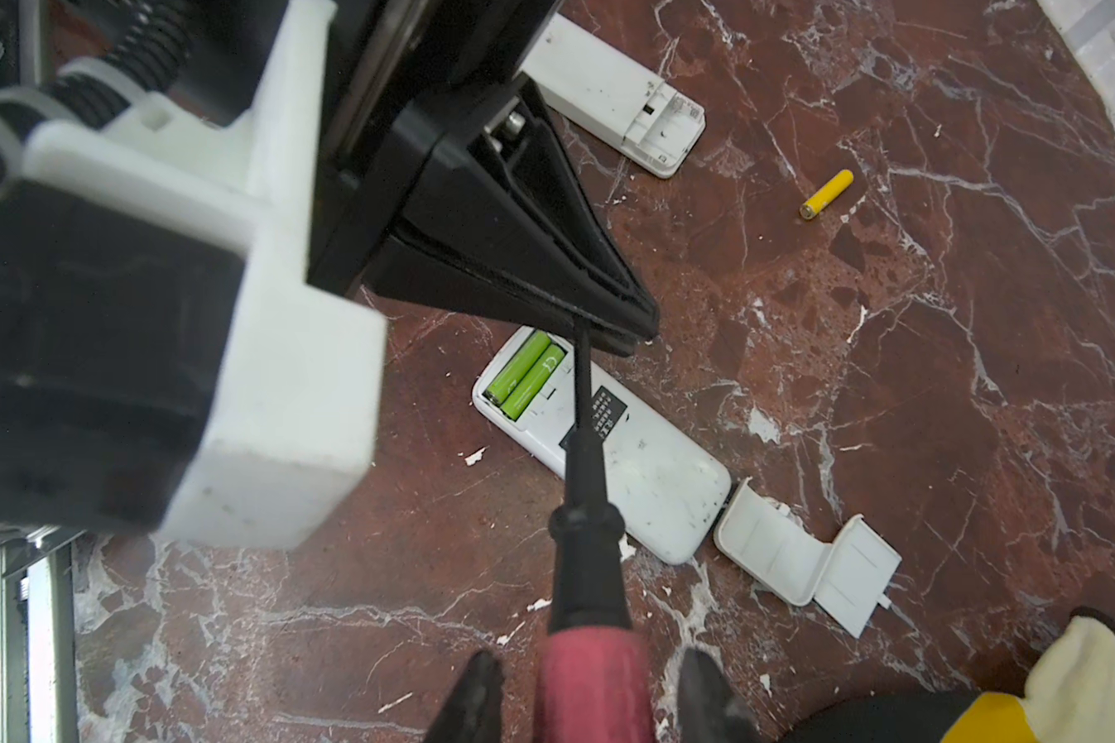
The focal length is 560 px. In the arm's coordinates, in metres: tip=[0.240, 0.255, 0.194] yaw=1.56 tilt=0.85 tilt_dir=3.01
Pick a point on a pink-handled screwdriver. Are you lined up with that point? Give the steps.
Pink-handled screwdriver: at (588, 723)
Going straight down, the gripper lands at: (577, 677)
Error right in the picture ~ 0.000 m
Error up in the picture ~ -0.004 m
Picture right, in the arm's axes = (cos(yaw), sin(yaw)) = (cos(1.56), sin(1.56)) = (0.011, 1.000)
Picture up, in the arm's axes = (-sin(yaw), cos(yaw)) = (-1.000, 0.011)
Move = error right * picture right + error up * picture up = 0.000 * (0.011, 1.000) + (-0.004) * (-1.000, 0.011) = (0.004, 0.000) m
Target = tip + move = (0.240, 0.255) + (0.004, 0.000) = (0.244, 0.255) m
Distance to move = sqrt(0.004**2 + 0.000**2) = 0.004 m
Lined up (within 0.02 m)? 0.004 < 0.02, so yes
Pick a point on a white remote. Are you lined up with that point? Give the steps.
White remote: at (656, 483)
Going straight down, the gripper lands at: (577, 677)
Error right in the picture ~ 0.061 m
Error up in the picture ~ 0.058 m
Picture right, in the arm's axes = (cos(yaw), sin(yaw)) = (cos(1.56), sin(1.56)) = (0.011, 1.000)
Picture up, in the arm's axes = (-sin(yaw), cos(yaw)) = (-1.000, 0.011)
Move = error right * picture right + error up * picture up = 0.061 * (0.011, 1.000) + 0.058 * (-1.000, 0.011) = (-0.057, 0.062) m
Target = tip + move = (0.240, 0.255) + (-0.057, 0.062) = (0.183, 0.317) m
Distance to move = sqrt((-0.057)**2 + 0.062**2) = 0.084 m
Lined up (within 0.02 m)? 0.084 >= 0.02, so no
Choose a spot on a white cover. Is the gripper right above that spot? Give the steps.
White cover: at (800, 544)
Going straight down, the gripper lands at: (577, 677)
Error right in the picture ~ 0.142 m
Error up in the picture ~ 0.033 m
Picture right, in the arm's axes = (cos(yaw), sin(yaw)) = (cos(1.56), sin(1.56)) = (0.011, 1.000)
Picture up, in the arm's axes = (-sin(yaw), cos(yaw)) = (-1.000, 0.011)
Move = error right * picture right + error up * picture up = 0.142 * (0.011, 1.000) + 0.033 * (-1.000, 0.011) = (-0.031, 0.142) m
Target = tip + move = (0.240, 0.255) + (-0.031, 0.142) = (0.209, 0.397) m
Distance to move = sqrt((-0.031)**2 + 0.142**2) = 0.145 m
Lined up (within 0.02 m)? 0.145 >= 0.02, so no
